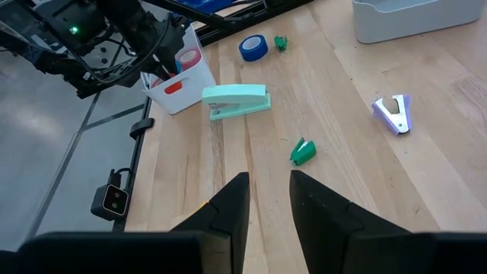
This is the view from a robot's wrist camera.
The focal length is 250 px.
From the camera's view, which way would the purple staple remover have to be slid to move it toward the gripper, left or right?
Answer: left
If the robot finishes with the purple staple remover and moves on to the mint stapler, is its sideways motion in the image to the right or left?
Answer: left
